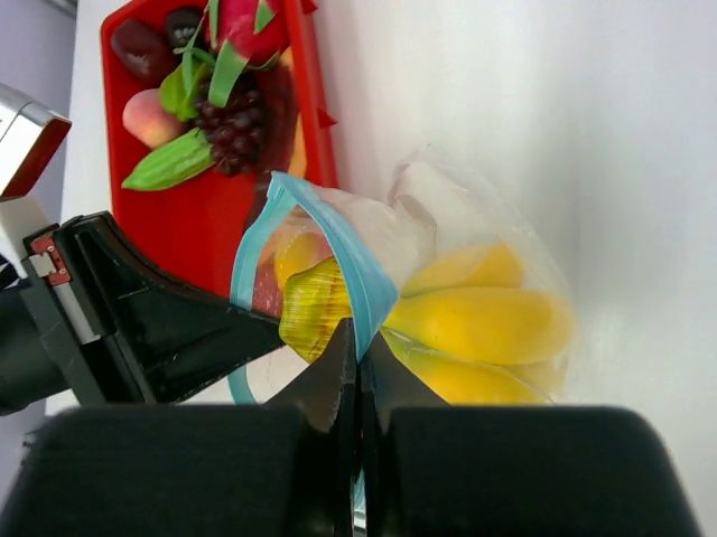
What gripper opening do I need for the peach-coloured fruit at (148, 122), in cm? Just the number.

6.8

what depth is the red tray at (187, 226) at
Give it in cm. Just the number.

57.8

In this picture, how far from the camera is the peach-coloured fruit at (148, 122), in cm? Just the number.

52.5

